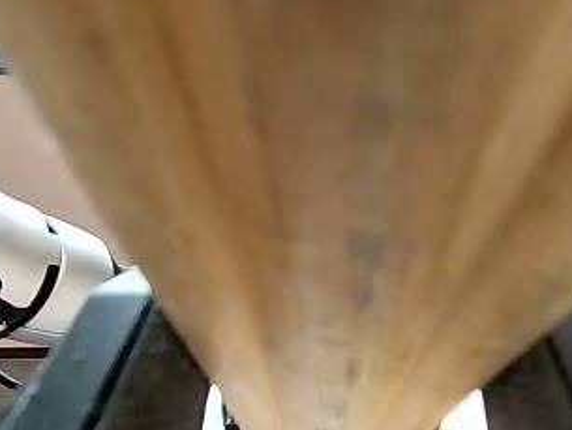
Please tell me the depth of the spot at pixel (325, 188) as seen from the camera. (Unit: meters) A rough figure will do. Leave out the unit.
0.05
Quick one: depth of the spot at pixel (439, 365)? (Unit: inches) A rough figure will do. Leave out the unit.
3
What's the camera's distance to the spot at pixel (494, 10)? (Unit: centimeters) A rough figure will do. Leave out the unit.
4
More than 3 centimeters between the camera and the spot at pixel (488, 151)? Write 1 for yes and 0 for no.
1
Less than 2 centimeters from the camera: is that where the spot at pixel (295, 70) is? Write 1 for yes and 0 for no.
0
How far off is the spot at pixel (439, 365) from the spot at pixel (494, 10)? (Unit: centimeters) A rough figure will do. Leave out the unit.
4
